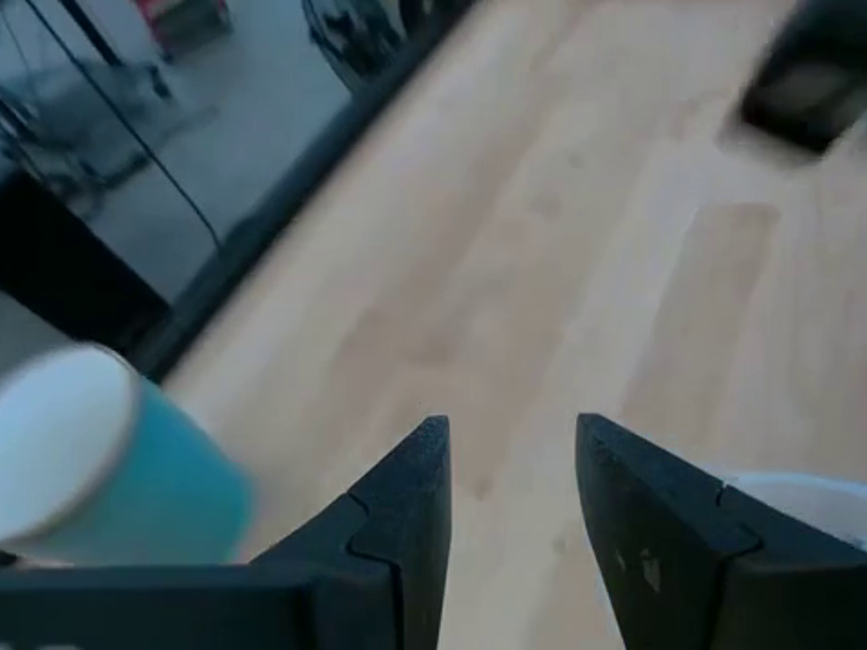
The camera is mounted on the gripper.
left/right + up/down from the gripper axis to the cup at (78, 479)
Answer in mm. Move 168 mm left and 85 mm down.
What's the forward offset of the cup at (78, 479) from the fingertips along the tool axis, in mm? Approx. 109 mm.
